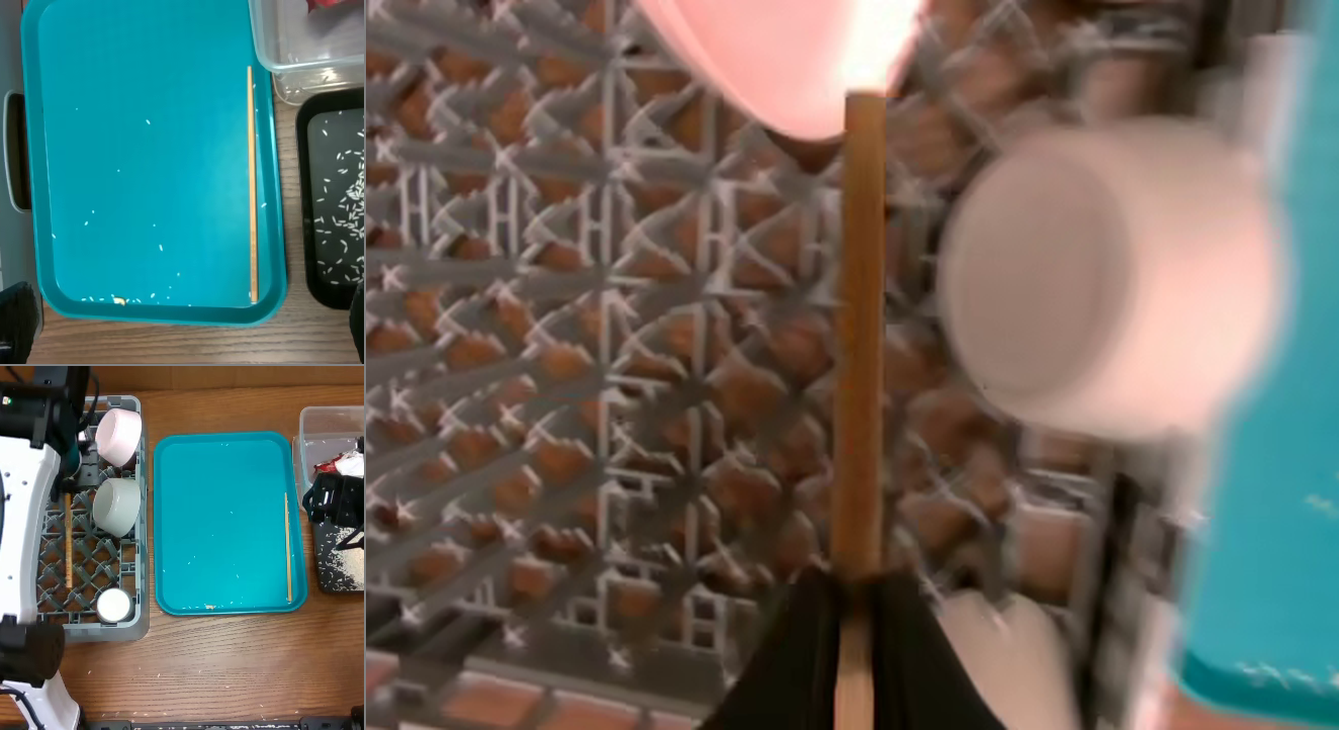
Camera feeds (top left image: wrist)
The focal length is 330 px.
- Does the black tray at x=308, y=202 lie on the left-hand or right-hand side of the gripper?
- Right, as far as I can tell.
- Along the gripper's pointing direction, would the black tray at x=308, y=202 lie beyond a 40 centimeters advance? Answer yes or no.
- no
